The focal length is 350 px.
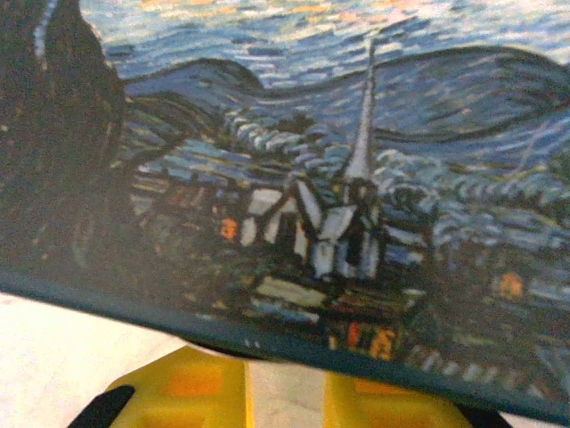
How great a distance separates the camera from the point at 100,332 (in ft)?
0.405

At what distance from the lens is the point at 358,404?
0.191 ft

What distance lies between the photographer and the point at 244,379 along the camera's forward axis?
0.233 feet

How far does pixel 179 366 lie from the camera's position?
2.74 inches

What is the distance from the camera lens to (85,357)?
122mm

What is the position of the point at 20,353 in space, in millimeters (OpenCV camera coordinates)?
(-93, 49, 124)

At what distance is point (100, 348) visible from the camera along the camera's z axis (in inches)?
4.82

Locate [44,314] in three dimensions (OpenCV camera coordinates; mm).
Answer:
(-86, 36, 126)

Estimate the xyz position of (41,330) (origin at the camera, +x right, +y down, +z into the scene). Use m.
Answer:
(-0.086, 0.041, 0.125)

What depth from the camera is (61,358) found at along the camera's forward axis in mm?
123

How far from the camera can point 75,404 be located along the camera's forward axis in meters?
0.119

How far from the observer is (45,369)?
12.2 centimetres
